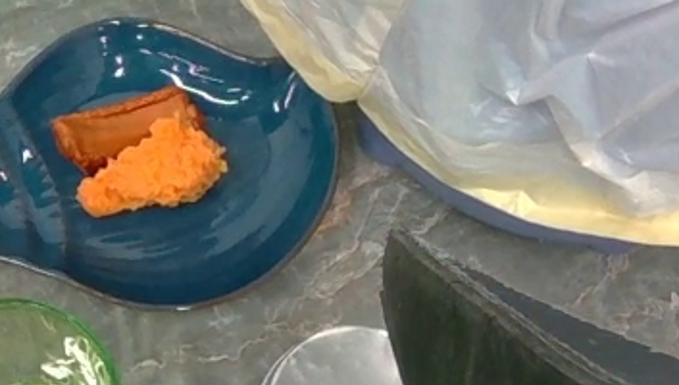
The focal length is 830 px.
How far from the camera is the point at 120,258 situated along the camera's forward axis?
0.382 m

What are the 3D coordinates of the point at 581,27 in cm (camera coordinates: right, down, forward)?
(6.9, -4.9, 26.3)

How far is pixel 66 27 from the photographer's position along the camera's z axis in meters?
0.447

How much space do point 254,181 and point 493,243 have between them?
0.122 meters

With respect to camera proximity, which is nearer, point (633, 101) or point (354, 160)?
point (633, 101)

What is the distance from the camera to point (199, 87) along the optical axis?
0.421m

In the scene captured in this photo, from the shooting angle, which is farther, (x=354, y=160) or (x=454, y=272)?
(x=354, y=160)

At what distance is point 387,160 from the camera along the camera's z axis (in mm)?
440

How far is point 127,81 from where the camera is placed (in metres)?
0.414

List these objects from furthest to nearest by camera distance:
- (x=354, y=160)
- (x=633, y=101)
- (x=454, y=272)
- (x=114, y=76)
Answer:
(x=354, y=160)
(x=114, y=76)
(x=633, y=101)
(x=454, y=272)

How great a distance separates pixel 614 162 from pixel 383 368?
12.1 cm

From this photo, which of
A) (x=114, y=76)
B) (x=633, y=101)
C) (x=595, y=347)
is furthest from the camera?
(x=114, y=76)

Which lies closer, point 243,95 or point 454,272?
point 454,272

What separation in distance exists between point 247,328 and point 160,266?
0.163 feet

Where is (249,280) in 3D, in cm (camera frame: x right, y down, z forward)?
(-4.1, 3.9, 37.3)

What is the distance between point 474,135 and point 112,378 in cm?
15.5

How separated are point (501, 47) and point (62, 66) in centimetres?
22.5

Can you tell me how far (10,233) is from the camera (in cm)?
37.2

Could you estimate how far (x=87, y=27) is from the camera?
41.0 centimetres

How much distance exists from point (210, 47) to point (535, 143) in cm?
18.0

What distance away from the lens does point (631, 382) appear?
91 mm

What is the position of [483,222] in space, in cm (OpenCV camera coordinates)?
(6.5, 1.4, 42.0)

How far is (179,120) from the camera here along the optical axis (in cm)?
38.7
